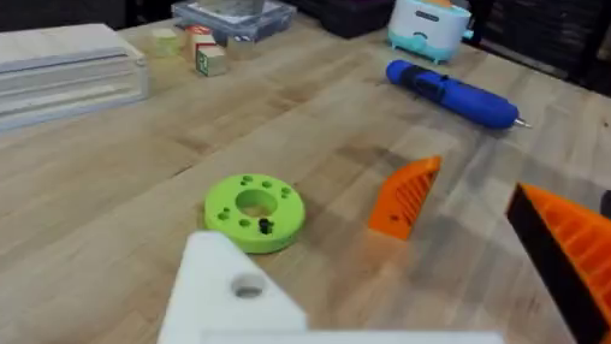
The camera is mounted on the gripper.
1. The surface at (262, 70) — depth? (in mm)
656 mm
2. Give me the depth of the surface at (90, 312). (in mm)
298 mm
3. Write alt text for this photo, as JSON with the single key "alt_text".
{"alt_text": "A wooden tabletop with a few colorful objects on it, seen from a camera close to the surface."}
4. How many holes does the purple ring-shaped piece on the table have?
The ring-shaped piece is green, with several holes.
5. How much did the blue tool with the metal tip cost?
I can't tell its price from the photo.
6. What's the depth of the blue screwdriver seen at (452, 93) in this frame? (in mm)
639 mm
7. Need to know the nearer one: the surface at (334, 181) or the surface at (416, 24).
the surface at (334, 181)
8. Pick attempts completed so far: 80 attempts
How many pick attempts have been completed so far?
80 attempts
